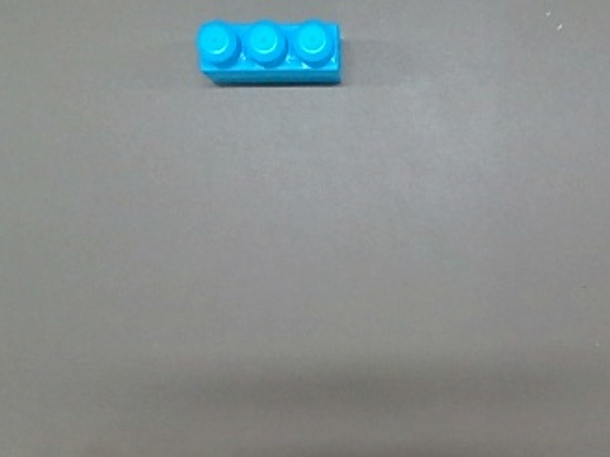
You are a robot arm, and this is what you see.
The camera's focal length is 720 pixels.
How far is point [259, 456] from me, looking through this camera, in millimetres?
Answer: 548 millimetres
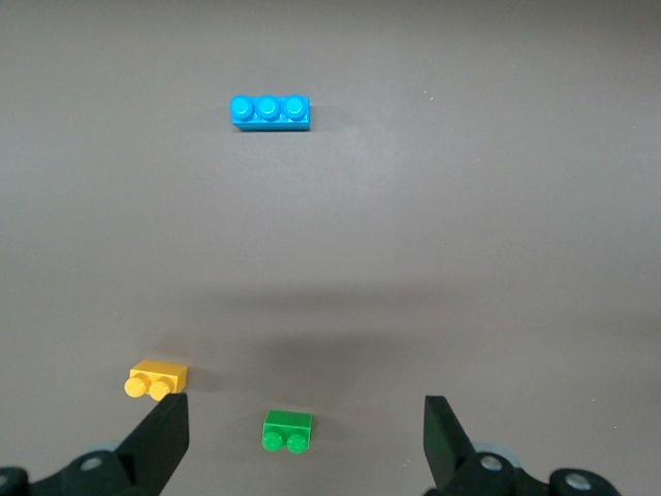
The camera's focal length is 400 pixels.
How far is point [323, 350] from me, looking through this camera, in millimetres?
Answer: 559 millimetres
